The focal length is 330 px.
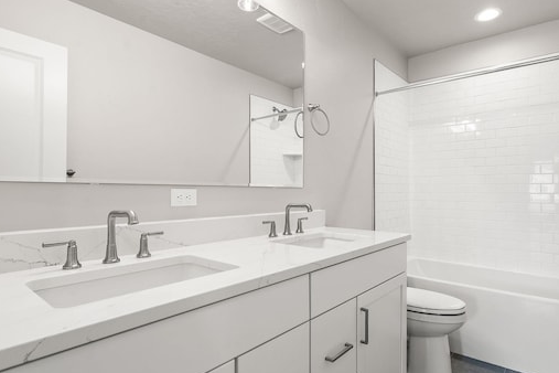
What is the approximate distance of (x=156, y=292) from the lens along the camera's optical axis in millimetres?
751

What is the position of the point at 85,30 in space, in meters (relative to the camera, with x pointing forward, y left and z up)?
(1.18, 0.68, 0.55)

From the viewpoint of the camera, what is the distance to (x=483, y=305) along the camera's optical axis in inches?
83.6

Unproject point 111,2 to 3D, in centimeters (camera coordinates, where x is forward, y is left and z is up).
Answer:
(125, 62, 69)

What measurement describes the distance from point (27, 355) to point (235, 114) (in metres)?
1.31

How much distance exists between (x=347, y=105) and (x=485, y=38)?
161 cm

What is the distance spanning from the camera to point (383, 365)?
1493mm

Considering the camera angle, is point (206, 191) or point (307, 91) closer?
point (206, 191)

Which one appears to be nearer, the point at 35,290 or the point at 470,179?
the point at 35,290

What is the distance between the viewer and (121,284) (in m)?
1.06

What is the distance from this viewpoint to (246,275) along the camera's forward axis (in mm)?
902

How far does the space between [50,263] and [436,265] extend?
2.99 metres

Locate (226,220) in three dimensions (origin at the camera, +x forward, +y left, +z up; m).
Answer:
(1.53, 0.24, -0.16)

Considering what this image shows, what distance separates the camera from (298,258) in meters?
1.13

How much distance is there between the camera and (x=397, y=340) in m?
1.62

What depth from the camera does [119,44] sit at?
4.13 feet

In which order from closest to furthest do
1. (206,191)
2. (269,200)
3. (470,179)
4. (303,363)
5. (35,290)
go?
(35,290), (303,363), (206,191), (269,200), (470,179)

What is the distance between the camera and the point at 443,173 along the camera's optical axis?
10.3 ft

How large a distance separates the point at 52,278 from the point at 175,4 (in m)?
1.17

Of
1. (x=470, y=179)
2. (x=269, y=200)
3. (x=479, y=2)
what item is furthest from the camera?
(x=470, y=179)

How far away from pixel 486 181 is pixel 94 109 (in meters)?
3.06

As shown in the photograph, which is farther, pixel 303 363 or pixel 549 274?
pixel 549 274

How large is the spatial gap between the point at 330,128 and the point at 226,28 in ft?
3.06
